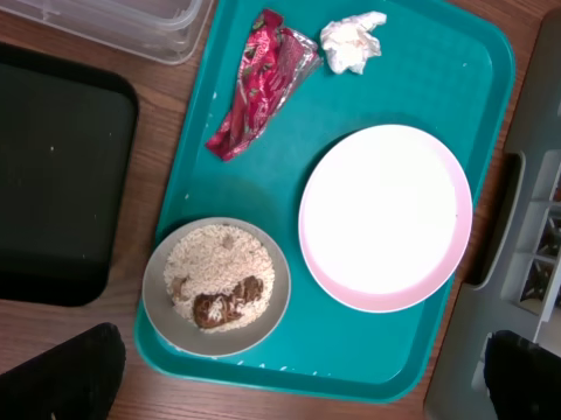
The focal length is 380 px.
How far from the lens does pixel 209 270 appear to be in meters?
0.343

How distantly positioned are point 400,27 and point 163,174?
26.9 centimetres

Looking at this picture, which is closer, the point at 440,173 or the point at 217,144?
the point at 217,144

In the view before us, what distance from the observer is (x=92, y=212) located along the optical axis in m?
0.338

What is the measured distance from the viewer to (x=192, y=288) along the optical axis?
13.45 inches

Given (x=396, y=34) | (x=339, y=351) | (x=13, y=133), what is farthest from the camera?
(x=339, y=351)

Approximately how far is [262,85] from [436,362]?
1.163 feet

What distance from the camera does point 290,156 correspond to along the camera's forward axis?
0.363m

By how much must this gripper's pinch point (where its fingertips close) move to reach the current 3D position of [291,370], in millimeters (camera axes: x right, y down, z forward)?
(6, 131, 294)

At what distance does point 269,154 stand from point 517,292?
27.7 centimetres

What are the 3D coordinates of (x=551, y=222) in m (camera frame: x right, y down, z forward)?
(0.256, 0.012, 0.341)

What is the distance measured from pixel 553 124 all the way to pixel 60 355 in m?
0.429

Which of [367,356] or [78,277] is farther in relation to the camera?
[367,356]

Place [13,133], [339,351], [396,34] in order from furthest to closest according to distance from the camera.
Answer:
[339,351] → [396,34] → [13,133]

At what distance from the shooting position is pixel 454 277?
0.404 metres

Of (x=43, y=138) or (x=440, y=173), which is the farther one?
(x=440, y=173)

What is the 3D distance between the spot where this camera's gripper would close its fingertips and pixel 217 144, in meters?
0.272

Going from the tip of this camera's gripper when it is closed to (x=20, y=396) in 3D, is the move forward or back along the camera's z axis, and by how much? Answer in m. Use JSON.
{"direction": "back", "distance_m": 0.030}

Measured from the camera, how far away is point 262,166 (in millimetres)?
359

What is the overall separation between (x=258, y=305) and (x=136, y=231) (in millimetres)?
128

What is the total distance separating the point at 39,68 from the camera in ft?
1.034

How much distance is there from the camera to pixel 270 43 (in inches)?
13.10

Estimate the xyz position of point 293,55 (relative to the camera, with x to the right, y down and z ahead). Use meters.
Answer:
(0.012, -0.133, 0.325)

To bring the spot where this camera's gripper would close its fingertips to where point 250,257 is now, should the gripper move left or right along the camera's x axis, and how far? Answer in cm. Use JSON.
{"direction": "left", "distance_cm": 3.2}

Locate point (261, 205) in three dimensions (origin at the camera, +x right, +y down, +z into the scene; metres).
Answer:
(-0.018, -0.004, 0.363)

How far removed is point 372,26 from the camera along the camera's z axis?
332 mm

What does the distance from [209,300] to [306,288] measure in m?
0.098
